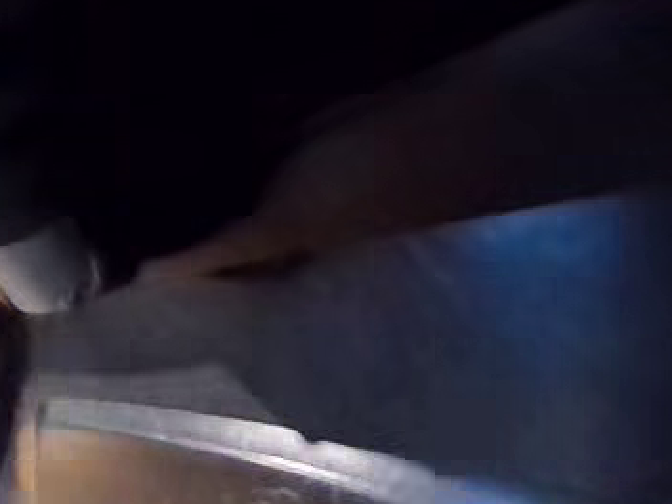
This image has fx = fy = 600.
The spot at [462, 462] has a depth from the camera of 9.3 centimeters.
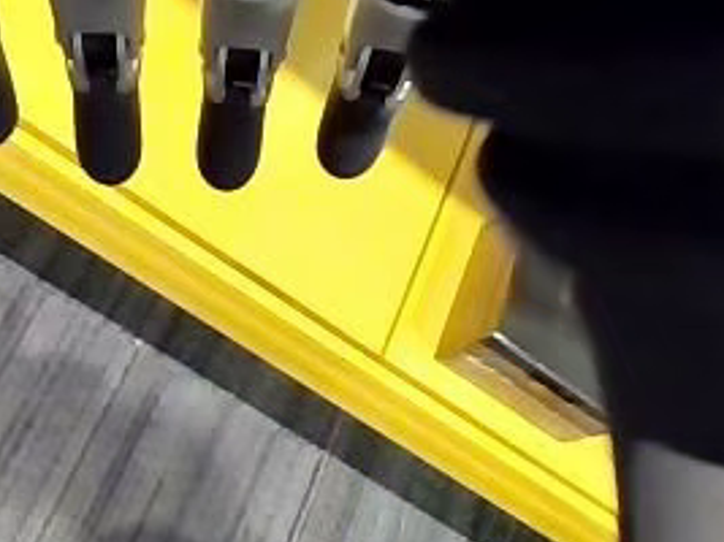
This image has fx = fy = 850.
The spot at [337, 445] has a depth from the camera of 67.9 centimeters.
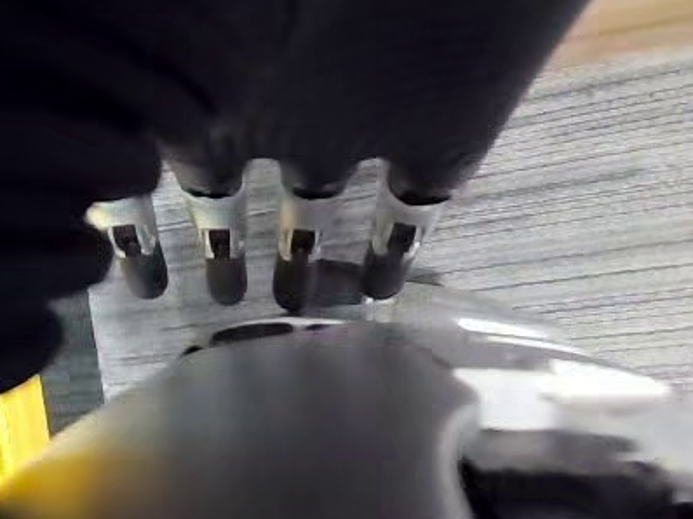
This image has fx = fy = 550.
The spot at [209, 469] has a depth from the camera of 8.2 centimeters.
